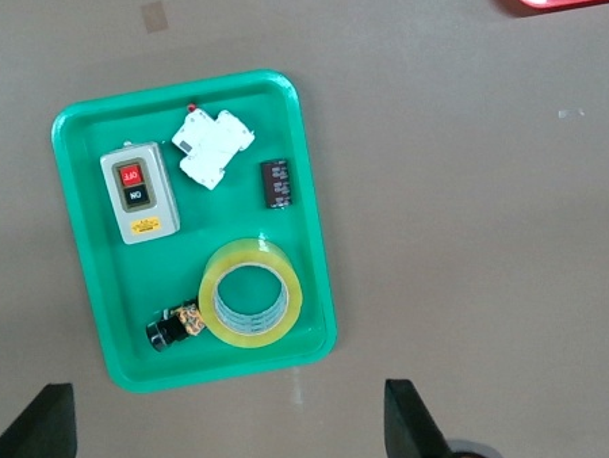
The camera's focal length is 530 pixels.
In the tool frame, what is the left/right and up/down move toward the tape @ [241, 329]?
Left by 0.7 inches, down by 4.9 inches.

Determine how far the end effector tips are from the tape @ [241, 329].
Around 16.6 inches.

